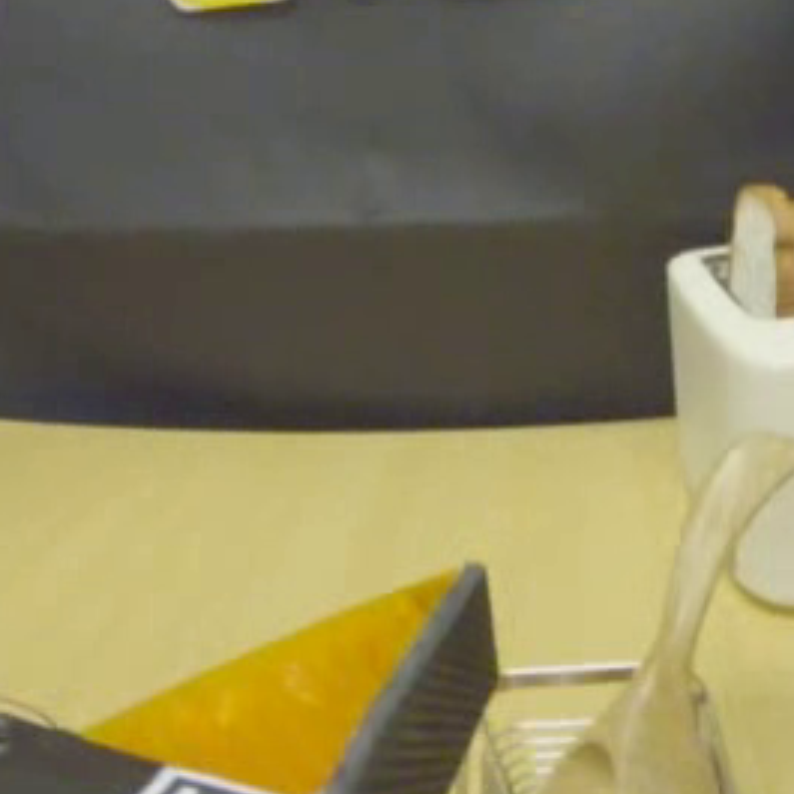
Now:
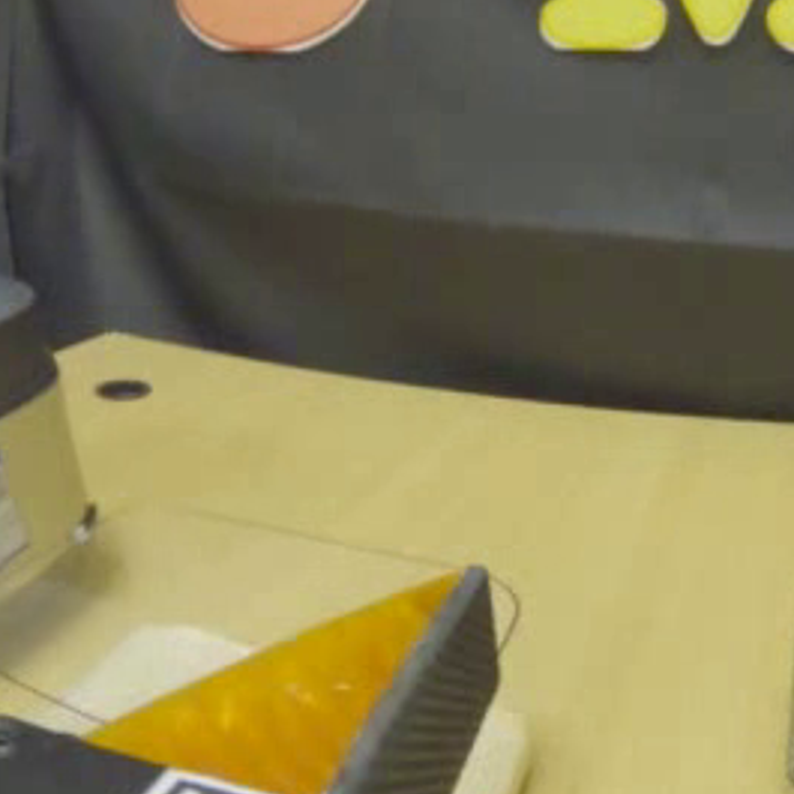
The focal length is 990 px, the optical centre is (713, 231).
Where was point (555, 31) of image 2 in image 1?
out of view
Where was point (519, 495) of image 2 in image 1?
[210, 548]
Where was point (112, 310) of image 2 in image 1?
out of view
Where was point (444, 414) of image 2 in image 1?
[122, 460]
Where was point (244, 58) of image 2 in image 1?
out of view
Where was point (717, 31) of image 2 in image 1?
out of view
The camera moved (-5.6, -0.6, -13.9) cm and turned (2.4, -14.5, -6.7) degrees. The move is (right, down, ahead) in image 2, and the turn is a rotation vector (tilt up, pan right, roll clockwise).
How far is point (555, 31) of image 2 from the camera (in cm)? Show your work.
In image 1: out of view, so can't triangulate
Estimated depth: about 87.0 cm
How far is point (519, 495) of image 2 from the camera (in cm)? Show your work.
In image 1: (210, 548)
Lens distortion: too large to triangulate
Estimated depth: about 70.3 cm
